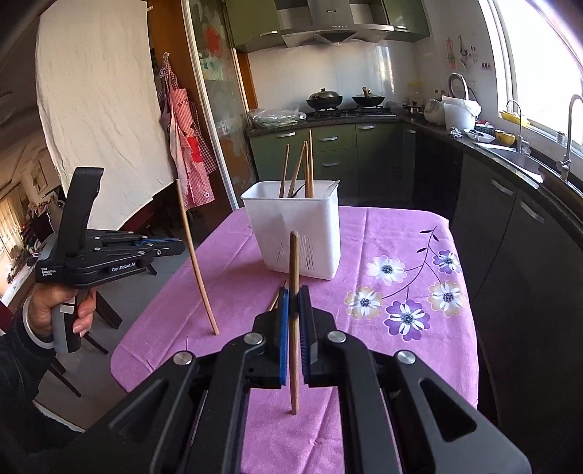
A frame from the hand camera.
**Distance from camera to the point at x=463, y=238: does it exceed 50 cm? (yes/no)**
Yes

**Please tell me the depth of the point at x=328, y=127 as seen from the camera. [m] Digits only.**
1.616

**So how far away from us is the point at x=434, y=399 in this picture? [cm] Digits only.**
4.7

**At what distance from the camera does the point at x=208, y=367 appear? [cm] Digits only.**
7.0

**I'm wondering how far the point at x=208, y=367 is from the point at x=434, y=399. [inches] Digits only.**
3.2

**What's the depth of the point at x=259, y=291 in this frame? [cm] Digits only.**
39.2

